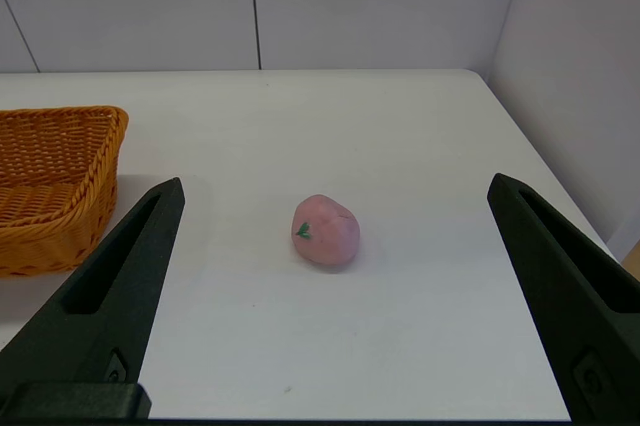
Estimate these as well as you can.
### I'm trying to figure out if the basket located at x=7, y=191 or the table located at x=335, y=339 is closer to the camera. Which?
The table.

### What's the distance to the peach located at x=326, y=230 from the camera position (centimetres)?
~30.7 centimetres.

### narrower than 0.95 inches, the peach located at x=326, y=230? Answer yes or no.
No.

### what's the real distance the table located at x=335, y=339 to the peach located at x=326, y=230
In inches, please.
~3.2 inches.

